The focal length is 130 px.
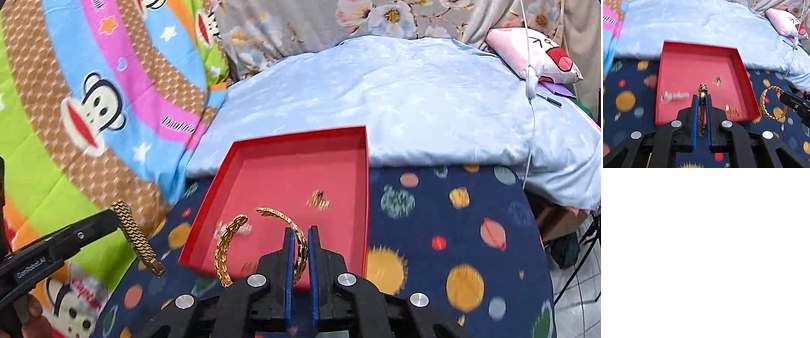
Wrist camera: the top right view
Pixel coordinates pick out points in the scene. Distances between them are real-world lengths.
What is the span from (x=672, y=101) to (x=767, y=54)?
48.4 centimetres

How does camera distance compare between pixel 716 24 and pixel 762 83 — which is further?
pixel 716 24

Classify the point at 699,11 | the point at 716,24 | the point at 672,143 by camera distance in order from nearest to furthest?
the point at 672,143
the point at 716,24
the point at 699,11

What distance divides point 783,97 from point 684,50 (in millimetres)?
310

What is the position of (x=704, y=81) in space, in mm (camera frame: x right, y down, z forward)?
(-5, -6, 372)

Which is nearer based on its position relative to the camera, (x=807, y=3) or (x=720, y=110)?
(x=720, y=110)

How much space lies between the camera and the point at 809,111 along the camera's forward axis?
129 mm

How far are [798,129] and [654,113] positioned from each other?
43.5cm

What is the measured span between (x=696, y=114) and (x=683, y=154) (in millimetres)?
197

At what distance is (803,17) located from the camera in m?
0.937

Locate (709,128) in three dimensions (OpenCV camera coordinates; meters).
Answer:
(0.002, 0.030, 0.084)

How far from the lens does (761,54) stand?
551mm

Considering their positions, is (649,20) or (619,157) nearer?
(619,157)

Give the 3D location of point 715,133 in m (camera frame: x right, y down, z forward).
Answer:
(0.006, 0.032, 0.080)

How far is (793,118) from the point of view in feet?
1.225

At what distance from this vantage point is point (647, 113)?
0.282 metres

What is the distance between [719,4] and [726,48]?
72.1cm

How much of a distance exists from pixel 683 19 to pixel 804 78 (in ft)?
2.394

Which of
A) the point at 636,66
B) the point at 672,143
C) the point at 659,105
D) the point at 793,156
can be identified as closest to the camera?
the point at 793,156

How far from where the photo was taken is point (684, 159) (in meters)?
0.237

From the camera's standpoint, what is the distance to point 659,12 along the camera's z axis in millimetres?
604

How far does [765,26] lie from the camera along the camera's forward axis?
93.8 cm

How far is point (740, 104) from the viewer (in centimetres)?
36.0
